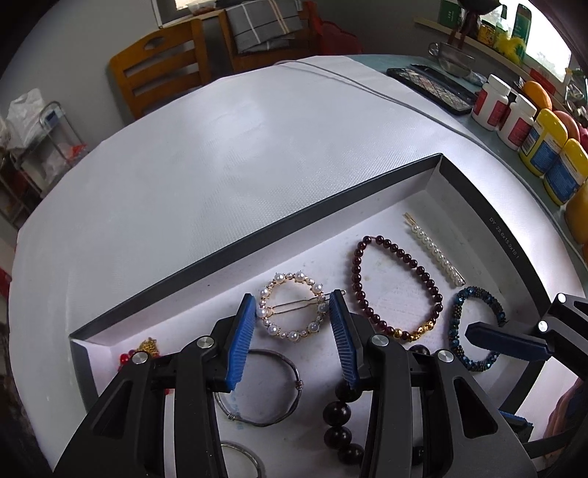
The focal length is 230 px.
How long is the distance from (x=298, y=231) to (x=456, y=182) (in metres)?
0.125

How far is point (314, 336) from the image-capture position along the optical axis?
4.72 inches

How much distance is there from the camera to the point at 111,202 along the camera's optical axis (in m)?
0.186

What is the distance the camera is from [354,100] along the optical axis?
0.242 metres

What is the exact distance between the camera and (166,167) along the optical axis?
20.0 cm

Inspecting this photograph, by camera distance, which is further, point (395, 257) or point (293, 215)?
point (395, 257)

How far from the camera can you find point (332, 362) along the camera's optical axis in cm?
11.2

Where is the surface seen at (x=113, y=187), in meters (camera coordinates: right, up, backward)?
(-0.211, 0.065, -0.197)

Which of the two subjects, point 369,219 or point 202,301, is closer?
point 202,301

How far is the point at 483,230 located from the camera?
0.124 m

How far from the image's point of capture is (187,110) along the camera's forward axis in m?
0.259

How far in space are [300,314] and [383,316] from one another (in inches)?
1.96

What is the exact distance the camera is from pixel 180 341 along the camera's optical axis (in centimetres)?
11.9

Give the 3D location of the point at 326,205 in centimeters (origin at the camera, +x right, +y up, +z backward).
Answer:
(1.7, 2.0, -11.8)

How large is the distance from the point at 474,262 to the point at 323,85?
292mm

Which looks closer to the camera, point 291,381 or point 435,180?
point 291,381

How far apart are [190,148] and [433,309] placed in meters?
0.264
